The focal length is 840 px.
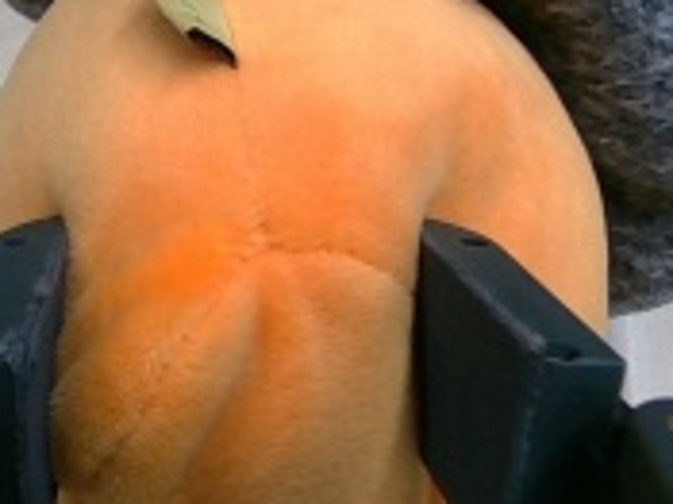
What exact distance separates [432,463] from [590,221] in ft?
0.144

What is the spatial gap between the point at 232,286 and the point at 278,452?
0.017 m

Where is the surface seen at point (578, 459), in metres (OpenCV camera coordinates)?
(0.019, 0.017, 0.075)

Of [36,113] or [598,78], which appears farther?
[598,78]

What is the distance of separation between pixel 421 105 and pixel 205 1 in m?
0.027

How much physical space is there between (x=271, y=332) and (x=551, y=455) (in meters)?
0.026

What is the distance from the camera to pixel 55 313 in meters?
0.079

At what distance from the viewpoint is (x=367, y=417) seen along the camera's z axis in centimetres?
8.6

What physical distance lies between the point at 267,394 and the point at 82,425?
0.059ft

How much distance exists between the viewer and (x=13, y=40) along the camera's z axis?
0.893ft

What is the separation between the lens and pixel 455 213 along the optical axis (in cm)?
10.2

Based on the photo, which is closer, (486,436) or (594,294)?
(486,436)

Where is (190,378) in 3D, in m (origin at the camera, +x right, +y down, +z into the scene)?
(-0.014, 0.012, 0.077)

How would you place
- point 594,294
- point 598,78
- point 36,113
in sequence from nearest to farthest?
point 36,113 < point 594,294 < point 598,78

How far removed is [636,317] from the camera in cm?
22.6

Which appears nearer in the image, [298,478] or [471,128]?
[298,478]

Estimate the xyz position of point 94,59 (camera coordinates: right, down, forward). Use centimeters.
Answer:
(-2.8, -2.2, 9.2)

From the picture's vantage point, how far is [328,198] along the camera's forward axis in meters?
0.086

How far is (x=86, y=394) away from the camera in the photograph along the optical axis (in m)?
0.078

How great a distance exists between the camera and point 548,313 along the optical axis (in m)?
0.079

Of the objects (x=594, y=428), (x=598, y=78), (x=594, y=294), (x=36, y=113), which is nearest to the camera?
(x=594, y=428)

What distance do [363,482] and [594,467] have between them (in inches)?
0.88

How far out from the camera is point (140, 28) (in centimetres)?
9.3
